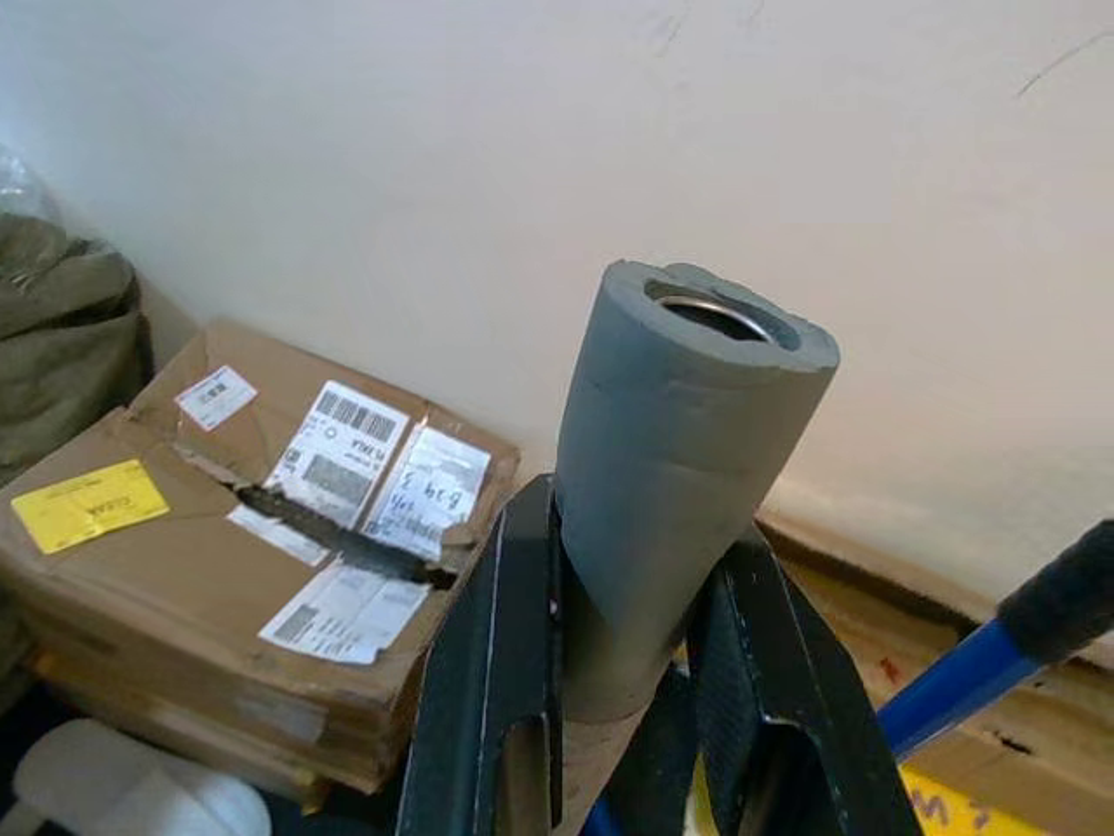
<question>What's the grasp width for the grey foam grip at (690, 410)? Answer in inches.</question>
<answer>0.9</answer>
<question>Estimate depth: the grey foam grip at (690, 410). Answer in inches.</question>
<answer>2.6</answer>
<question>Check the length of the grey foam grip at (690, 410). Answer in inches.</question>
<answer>1.5</answer>
